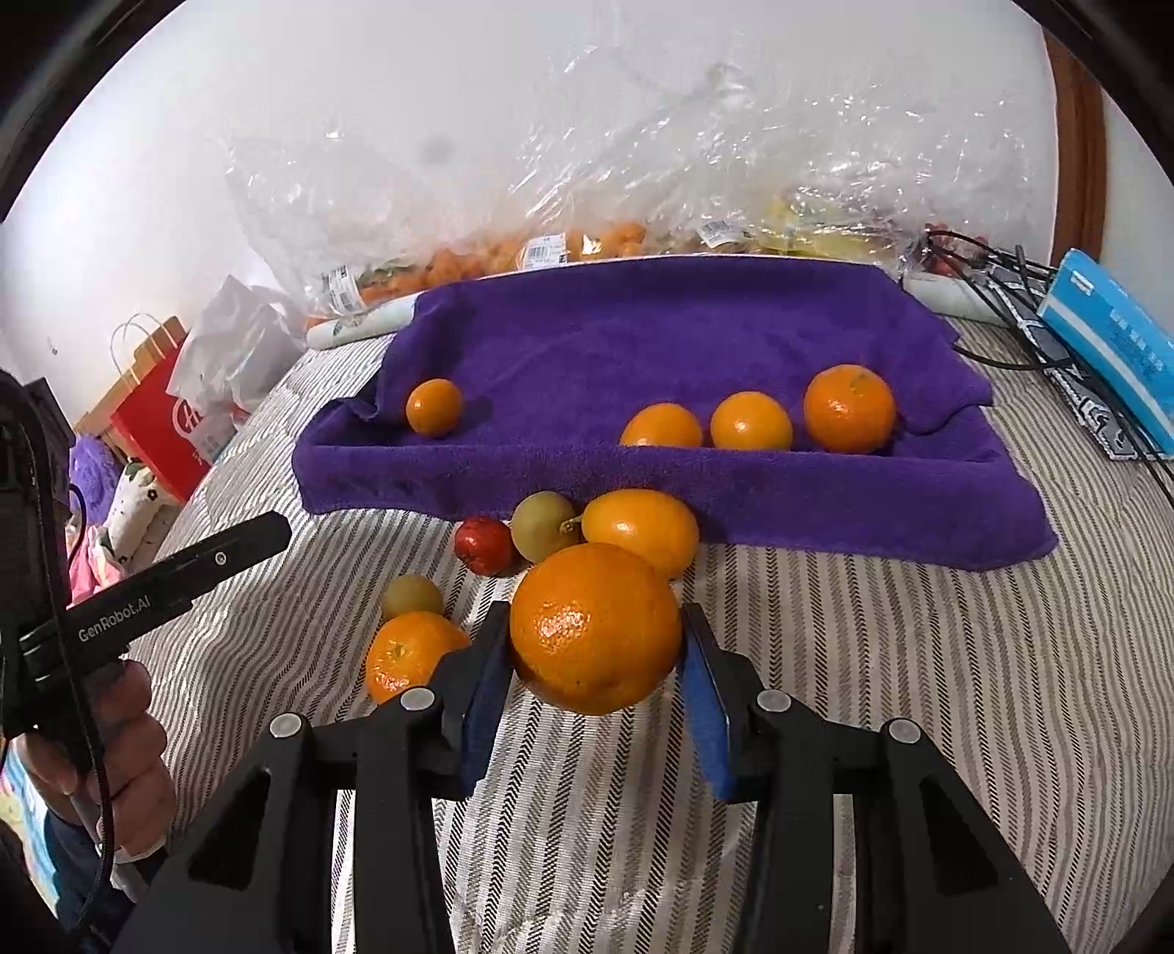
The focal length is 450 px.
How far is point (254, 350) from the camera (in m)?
0.451
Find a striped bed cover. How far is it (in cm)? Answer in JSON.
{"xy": [593, 836], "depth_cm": 10.8}
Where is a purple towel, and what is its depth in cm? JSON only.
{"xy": [556, 356], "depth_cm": 28.0}
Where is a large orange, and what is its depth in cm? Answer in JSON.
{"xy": [593, 614], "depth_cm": 9.5}
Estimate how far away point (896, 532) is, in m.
0.142
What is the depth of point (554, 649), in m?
0.093
